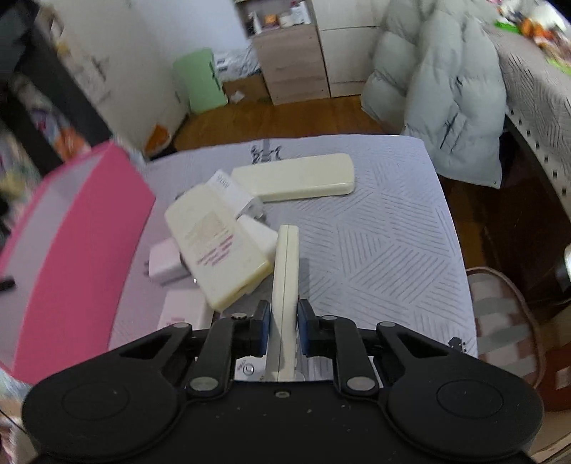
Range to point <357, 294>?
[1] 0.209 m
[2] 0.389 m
[1] 0.209 m
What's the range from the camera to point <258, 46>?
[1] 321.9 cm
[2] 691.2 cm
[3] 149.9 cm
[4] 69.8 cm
[3] 149.9 cm
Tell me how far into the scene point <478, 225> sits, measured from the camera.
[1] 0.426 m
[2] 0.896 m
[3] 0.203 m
[2] 0.896 m
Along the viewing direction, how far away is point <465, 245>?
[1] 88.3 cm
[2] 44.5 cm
[1] 88.3 cm
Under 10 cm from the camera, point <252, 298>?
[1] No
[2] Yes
[1] No
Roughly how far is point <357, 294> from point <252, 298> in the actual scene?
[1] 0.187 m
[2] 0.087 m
[2] 0.087 m
